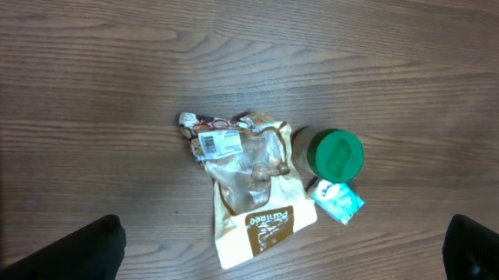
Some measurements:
If an object at the centre and the jar were listed from right to left, would the jar be listed after or before the centre object?
A) after
B) before
B
Which vertical edge of the frame is the closest one to the jar, right or left?
A) right
B) left
A
